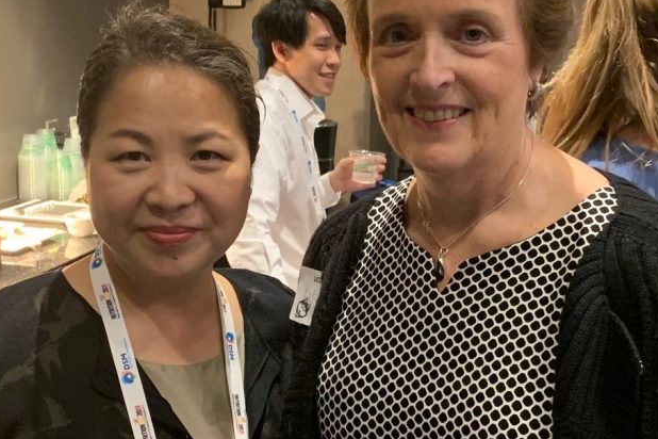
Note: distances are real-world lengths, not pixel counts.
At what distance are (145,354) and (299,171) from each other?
1.58 meters

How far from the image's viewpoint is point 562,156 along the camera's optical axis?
3.79ft

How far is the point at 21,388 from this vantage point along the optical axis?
1044 mm

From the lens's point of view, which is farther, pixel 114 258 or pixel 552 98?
pixel 552 98

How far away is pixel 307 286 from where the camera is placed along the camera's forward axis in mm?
1303

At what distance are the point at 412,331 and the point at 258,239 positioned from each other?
132cm

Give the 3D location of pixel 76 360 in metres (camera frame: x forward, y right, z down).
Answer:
(1.08, -0.31, 0.17)

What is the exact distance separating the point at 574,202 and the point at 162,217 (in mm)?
498

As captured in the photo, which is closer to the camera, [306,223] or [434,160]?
[434,160]

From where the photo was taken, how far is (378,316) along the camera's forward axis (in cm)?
119

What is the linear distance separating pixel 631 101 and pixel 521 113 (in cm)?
47

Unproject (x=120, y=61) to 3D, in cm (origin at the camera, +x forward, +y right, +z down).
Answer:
(107, -25, -19)

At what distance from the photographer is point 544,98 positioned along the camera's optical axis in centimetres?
151

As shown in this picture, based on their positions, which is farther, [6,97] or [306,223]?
[6,97]

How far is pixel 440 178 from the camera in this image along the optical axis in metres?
1.11

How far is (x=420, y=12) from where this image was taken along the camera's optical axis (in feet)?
3.44

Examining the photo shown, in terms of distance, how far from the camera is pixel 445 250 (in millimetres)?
1155

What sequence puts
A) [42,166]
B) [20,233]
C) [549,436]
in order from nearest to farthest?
[549,436]
[20,233]
[42,166]

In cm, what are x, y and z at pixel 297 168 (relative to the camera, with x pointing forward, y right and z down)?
(266, -10, -15)

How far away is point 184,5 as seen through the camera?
4373 millimetres

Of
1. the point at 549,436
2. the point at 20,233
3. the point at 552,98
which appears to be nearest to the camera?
the point at 549,436

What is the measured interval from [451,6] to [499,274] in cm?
33

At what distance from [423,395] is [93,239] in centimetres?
181
